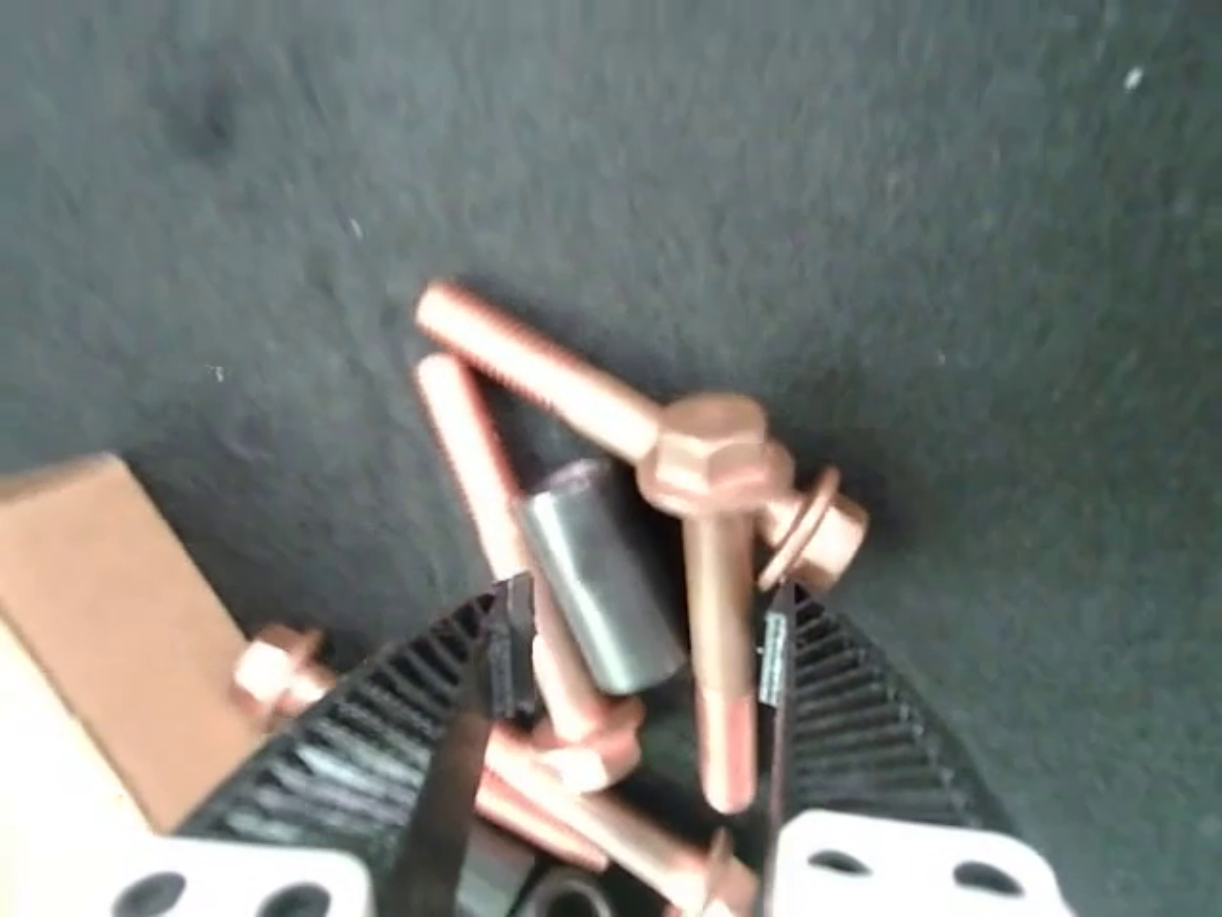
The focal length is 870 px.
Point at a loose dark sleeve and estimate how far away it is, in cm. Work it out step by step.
Position in the image: (600, 572)
Opposite edges: (556, 601), (657, 554)
Apparent size = √((657 − 556)² + (601 − 554)²) = 111 px
True size ≈ 1.9 cm
Depth = focal length × true size / apparent size = 870 × 1.9 / 111 = 14.9 cm
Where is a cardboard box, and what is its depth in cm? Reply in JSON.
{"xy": [86, 614], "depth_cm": 17.8}
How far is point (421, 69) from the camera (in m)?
0.139
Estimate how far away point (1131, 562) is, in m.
0.137
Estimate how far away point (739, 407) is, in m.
0.133
